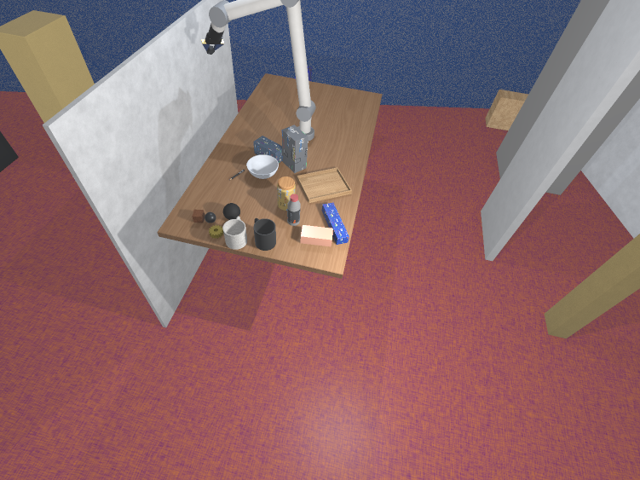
Camera-to-ball at (231, 211) range (meters)?
The ball at (231, 211) has a depth from the camera of 1.35 m.
How far off is the mug at (264, 228) from whoever took this picture (meters)?
The mug at (264, 228) is at a depth of 1.34 m.
Which is more close to camera, the bottle at (293, 210) or the tray at (324, 185)?
Between the bottle at (293, 210) and the tray at (324, 185), the lens is nearest to the bottle.
Check: point (262, 263) nearer than 1 m to camera? Write 1 for yes and 0 for no.
0
What depth does the camera see point (340, 150) at (meters)?
By my estimate, point (340, 150) is 1.73 m from the camera.
